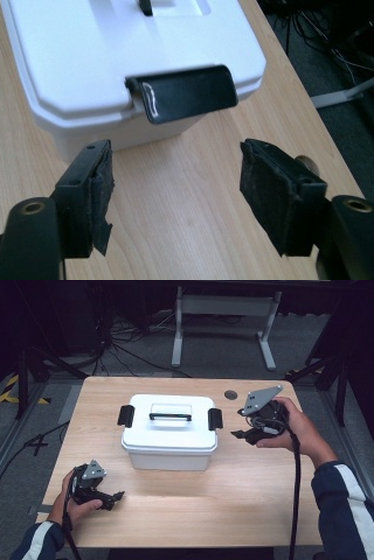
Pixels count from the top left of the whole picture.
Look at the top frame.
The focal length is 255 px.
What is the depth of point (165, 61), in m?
0.175
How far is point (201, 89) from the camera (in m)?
0.162
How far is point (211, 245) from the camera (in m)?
0.290
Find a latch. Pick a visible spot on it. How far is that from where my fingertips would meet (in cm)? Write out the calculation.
Where the fingertips would meet: at (175, 154), depth ~ 11.2 cm
Latch: at (182, 92), depth ~ 15.7 cm
Ahead = object depth - fingertip depth = 15.7 - 11.2 = 4.5 cm
Right of the fingertips ~ 0.8 cm
Down from the fingertips ~ -3.6 cm
Straight-line distance = sqrt(ahead**2 + right**2 + down**2) = sqrt(4.5**2 + 0.8**2 + (-3.6)**2) = 5.8 cm
